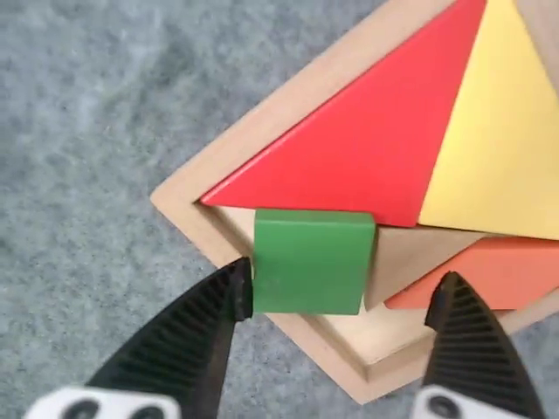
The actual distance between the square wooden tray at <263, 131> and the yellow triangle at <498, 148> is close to 68mm.
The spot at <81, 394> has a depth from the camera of 71mm.
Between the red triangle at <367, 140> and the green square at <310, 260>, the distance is 40mm.
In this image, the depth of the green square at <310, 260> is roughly 122mm.
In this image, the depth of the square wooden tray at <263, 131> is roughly 112mm.
